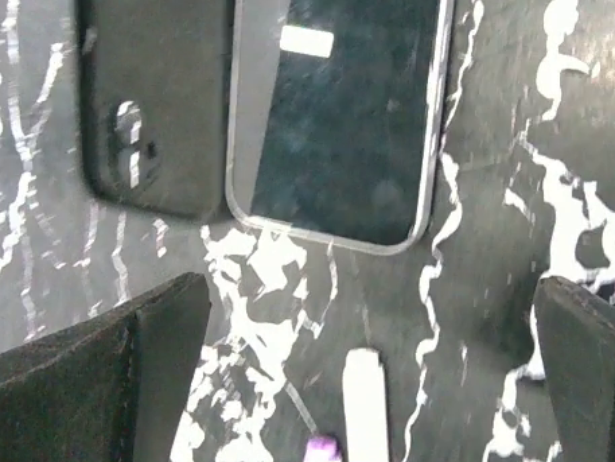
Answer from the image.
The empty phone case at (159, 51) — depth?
22 centimeters.
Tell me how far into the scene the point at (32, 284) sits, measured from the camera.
30 centimeters.
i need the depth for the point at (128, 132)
24 centimeters.
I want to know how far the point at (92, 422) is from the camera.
10 centimeters.
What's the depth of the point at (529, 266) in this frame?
16 centimeters.
